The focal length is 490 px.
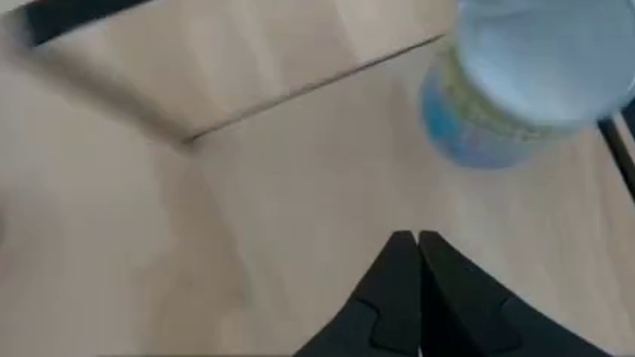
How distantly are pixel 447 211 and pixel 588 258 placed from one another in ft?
0.245

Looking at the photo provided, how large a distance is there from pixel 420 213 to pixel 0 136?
263mm

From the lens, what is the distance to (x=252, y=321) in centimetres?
29.1

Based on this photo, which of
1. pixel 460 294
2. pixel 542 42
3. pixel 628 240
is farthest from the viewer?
pixel 628 240

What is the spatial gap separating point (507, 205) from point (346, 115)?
95 millimetres

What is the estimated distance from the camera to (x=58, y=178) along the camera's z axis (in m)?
0.313

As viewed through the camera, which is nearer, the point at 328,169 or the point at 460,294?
the point at 460,294

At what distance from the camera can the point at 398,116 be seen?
0.251 m

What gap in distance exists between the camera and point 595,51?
0.150m

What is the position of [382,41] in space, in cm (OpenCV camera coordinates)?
(4.1, -8.6, 30.0)

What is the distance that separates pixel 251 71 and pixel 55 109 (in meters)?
0.125

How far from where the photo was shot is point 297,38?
12.05 inches

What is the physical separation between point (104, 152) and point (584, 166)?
277 millimetres

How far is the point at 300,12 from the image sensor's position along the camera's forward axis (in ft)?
1.010

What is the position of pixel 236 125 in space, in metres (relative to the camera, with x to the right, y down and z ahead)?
(-0.042, -0.028, 0.260)

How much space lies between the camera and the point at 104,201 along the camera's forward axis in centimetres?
30.8

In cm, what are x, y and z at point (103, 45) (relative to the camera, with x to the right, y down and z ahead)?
(-13.4, -8.4, 31.9)

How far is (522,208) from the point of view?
0.785 feet

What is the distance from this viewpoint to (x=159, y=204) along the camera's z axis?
0.999 ft

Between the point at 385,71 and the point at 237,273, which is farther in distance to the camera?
the point at 237,273

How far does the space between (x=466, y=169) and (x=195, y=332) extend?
0.182m

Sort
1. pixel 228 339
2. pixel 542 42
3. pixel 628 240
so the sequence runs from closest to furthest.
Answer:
pixel 542 42, pixel 628 240, pixel 228 339

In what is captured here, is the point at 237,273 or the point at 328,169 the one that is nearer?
the point at 328,169
